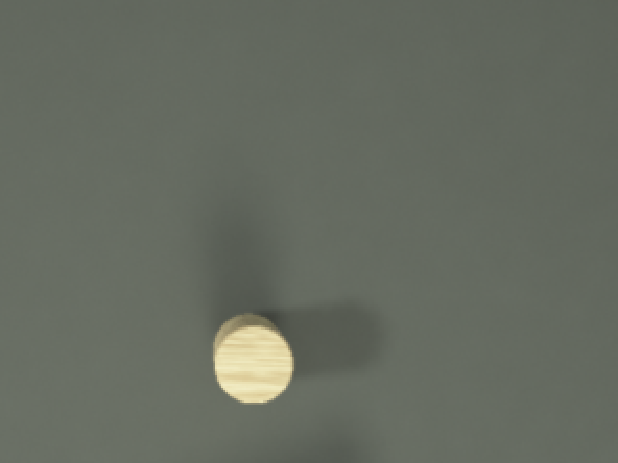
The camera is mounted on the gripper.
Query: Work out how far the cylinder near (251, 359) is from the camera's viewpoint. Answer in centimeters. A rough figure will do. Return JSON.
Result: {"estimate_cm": 35}
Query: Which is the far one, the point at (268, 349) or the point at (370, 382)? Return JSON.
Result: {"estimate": "point at (370, 382)"}
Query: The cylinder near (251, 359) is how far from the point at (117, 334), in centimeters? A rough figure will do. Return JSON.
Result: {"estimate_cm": 8}
